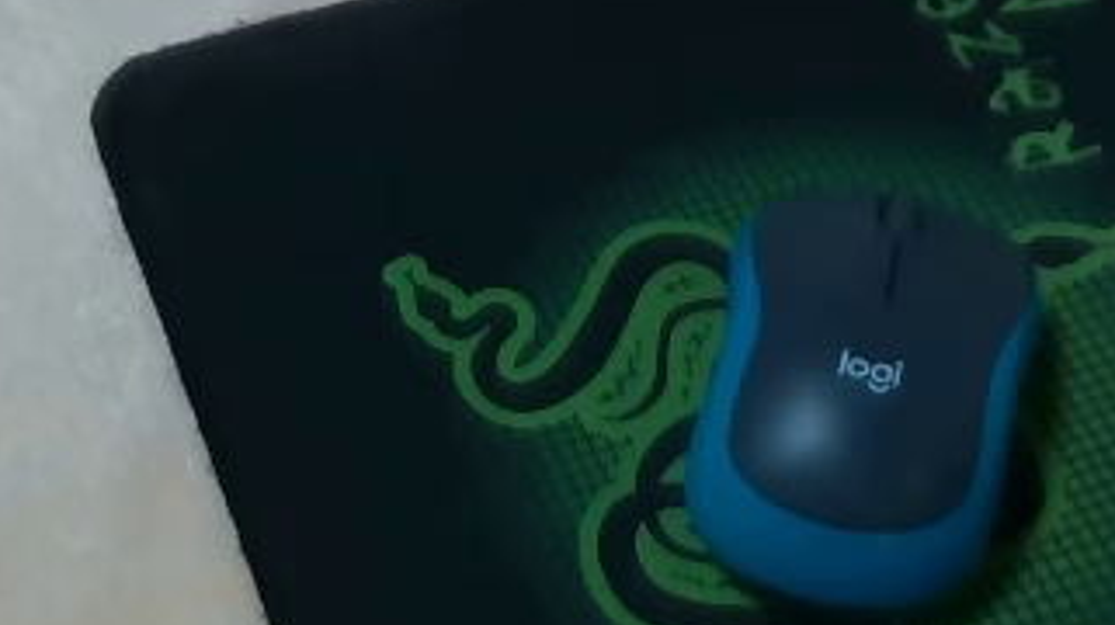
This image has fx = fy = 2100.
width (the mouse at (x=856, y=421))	52 mm
